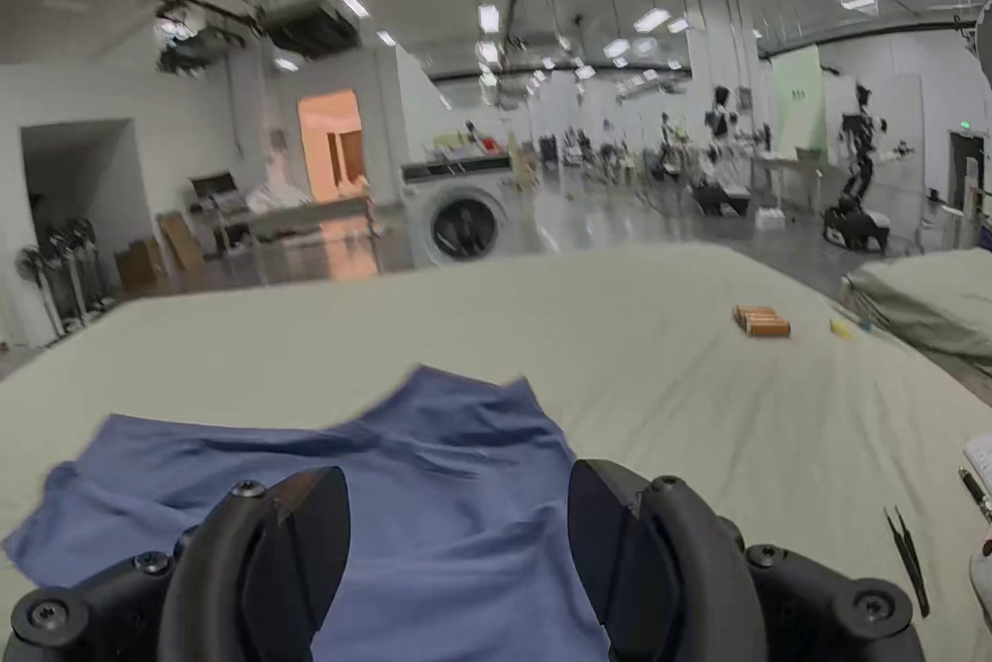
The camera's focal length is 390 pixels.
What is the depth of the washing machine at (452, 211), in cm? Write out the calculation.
Actual span ≈ 61.8 cm
Opposite edges: (406, 217), (520, 204)
Apparent span = √((520 - 406)² + (217 - 204)²) = 115 px
Depth = focal length × actual span / apparent span = 390 × 61.8 / 115 = 209.6 cm
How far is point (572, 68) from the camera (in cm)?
733.4
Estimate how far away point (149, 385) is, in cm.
56.3
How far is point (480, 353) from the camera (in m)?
0.581
